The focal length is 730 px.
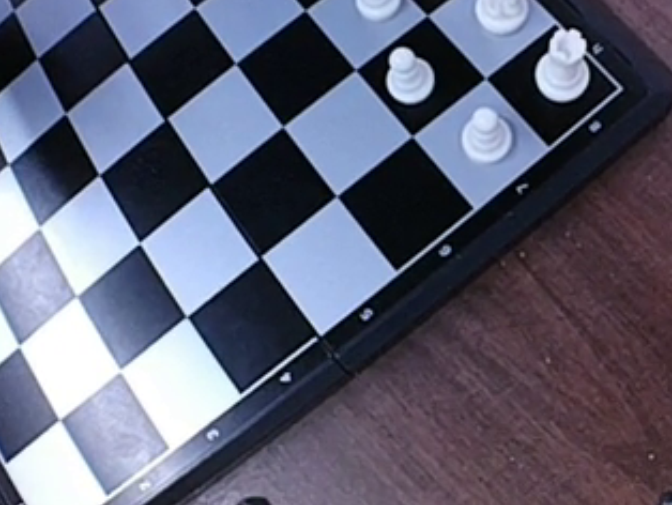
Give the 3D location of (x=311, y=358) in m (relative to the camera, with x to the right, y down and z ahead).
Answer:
(-0.008, 0.034, 0.230)

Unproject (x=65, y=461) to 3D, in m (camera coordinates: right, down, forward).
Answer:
(-0.097, 0.076, 0.243)

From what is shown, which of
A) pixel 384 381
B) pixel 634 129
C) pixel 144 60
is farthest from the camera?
pixel 144 60

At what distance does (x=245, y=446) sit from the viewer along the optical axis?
0.231 metres

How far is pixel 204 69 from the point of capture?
0.256 m

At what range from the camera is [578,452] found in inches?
8.74

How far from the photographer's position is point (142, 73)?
262 millimetres

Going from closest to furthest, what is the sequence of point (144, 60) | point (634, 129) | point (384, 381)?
point (634, 129), point (384, 381), point (144, 60)

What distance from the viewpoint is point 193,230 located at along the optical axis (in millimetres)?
246

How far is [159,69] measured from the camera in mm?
260

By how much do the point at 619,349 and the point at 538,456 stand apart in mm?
44

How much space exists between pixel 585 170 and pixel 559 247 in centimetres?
2.8

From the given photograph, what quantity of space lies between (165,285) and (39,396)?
66 mm

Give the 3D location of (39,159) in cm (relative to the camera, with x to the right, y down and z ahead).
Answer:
(-11.5, -3.2, 26.5)

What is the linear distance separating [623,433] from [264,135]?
15.6 centimetres

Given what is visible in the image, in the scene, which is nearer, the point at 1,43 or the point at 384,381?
the point at 384,381

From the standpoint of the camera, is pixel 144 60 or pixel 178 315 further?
pixel 144 60

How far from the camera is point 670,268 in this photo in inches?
8.83

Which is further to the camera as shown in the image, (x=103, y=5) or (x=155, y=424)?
(x=103, y=5)

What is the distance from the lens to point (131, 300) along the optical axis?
9.71 inches

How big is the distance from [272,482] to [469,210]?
114 mm

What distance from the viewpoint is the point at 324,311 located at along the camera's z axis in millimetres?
232

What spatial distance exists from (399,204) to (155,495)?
0.420 ft
